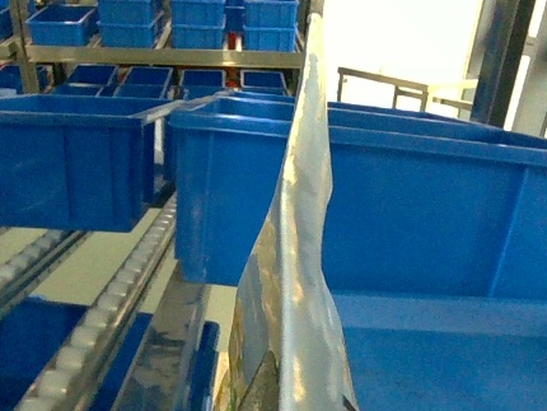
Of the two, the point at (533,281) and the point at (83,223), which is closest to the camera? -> point at (533,281)
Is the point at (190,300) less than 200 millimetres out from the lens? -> no
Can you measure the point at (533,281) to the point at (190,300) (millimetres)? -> 328
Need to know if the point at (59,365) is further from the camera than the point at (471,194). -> no
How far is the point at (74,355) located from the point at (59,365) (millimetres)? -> 16
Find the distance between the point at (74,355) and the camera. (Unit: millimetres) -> 405
